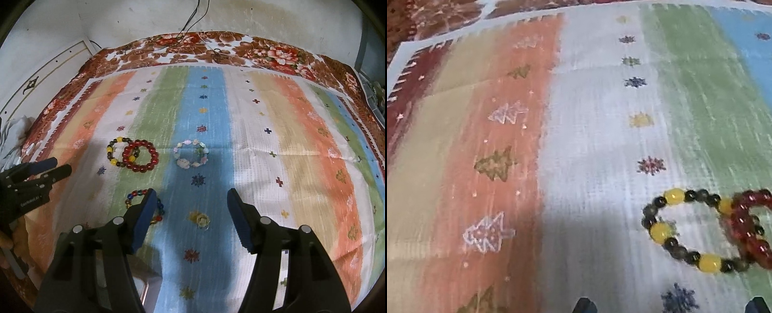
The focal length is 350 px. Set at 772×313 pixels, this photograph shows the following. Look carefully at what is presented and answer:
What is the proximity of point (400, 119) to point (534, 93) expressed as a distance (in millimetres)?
183

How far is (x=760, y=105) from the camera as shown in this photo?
0.32 meters

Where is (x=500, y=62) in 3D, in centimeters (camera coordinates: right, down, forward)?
(-10.8, -12.5, 44.7)

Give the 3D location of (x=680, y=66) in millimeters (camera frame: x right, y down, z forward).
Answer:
(110, -105, 380)

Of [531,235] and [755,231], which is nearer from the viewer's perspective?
[755,231]

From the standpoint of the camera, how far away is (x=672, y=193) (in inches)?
9.94

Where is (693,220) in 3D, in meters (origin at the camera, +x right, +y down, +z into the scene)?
(0.080, 0.045, 0.232)

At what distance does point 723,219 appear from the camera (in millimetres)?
229

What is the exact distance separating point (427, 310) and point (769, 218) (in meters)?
0.26

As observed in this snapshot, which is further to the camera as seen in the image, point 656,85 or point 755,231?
point 656,85

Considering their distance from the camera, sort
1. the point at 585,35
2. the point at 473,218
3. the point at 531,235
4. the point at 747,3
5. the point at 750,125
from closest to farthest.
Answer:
the point at 531,235 → the point at 473,218 → the point at 750,125 → the point at 585,35 → the point at 747,3

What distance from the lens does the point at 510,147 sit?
0.32 metres

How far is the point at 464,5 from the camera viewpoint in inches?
25.59

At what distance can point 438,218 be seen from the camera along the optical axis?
27.6cm

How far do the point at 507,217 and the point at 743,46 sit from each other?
0.36 meters

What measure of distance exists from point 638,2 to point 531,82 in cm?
26.6

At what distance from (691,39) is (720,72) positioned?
8.5 centimetres

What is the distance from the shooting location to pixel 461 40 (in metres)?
0.54

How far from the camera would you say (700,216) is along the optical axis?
0.768 feet

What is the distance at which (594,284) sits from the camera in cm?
21.1

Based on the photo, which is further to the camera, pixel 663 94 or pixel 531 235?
pixel 663 94

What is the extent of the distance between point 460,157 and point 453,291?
13.8 cm

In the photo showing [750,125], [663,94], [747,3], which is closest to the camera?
[750,125]
